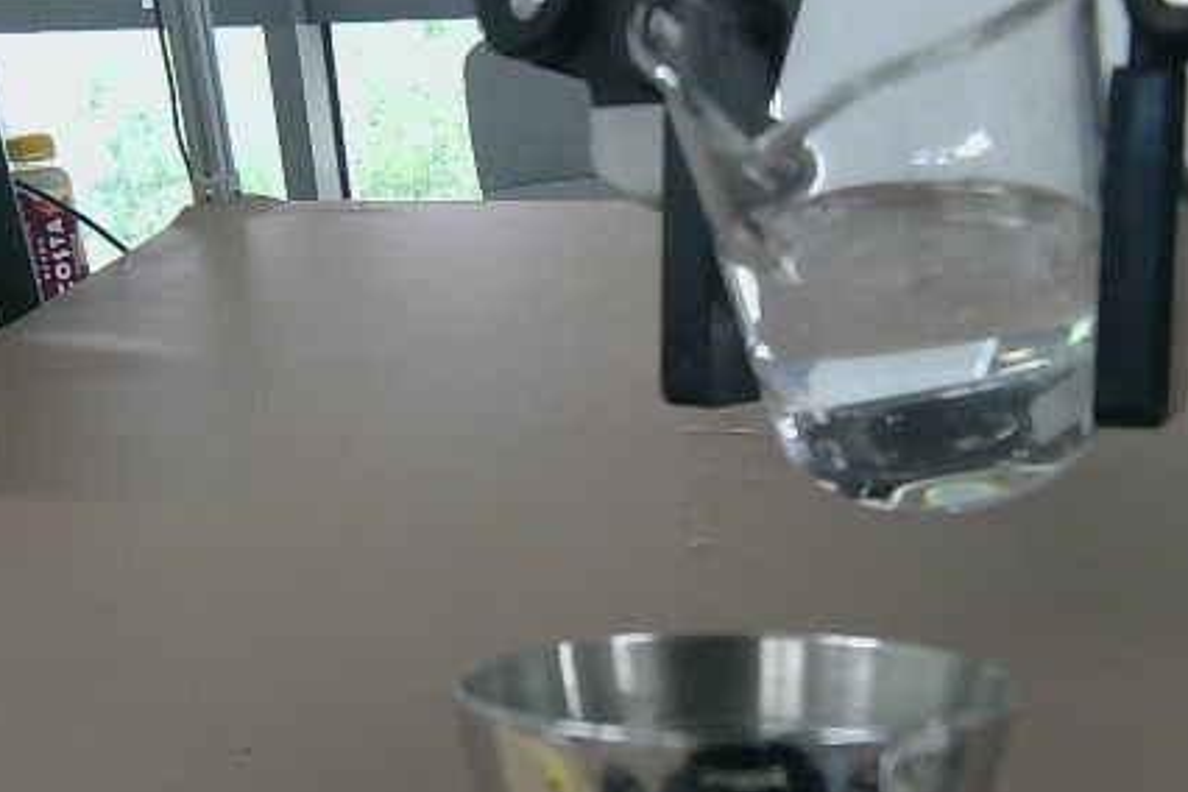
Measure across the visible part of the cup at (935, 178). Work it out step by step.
Physical size ≈ 4.3 cm
Opposite edges: (689, 169), (1096, 185)
Size in the image = √((1096 − 689)² + (185 − 169)²) = 407 px
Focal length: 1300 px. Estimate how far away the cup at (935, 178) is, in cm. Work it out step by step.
Depth = focal length × physical size ÷ size in the image = 1300 × 4.3 ÷ 407 = 13.7 cm
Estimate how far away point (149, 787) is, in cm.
43.6
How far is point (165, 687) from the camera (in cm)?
48.9
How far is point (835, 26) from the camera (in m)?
0.132
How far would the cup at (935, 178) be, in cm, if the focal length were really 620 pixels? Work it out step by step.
Depth = focal length × physical size ÷ size in the image = 620 × 4.3 ÷ 407 = 6.6 cm
